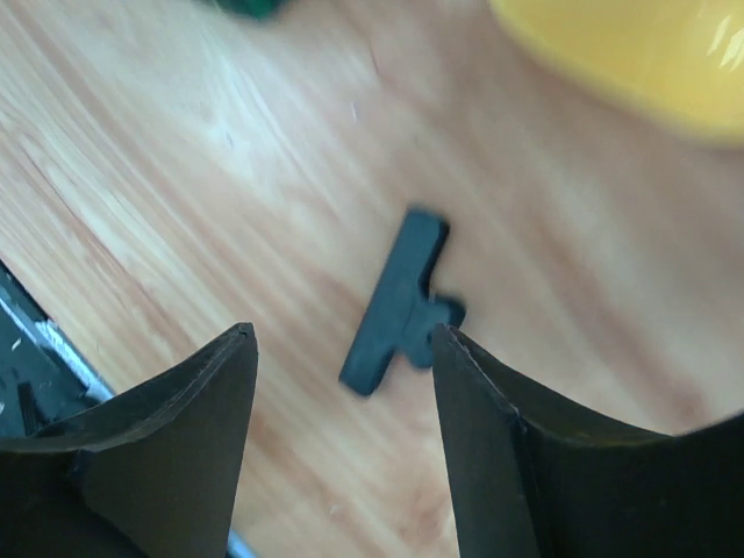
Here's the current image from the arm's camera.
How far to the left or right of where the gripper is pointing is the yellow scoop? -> The side-to-side move that centers the gripper on the yellow scoop is 140 mm right.
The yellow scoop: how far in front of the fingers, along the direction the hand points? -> The forward offset of the yellow scoop from the gripper's fingertips along the tool axis is 87 mm.
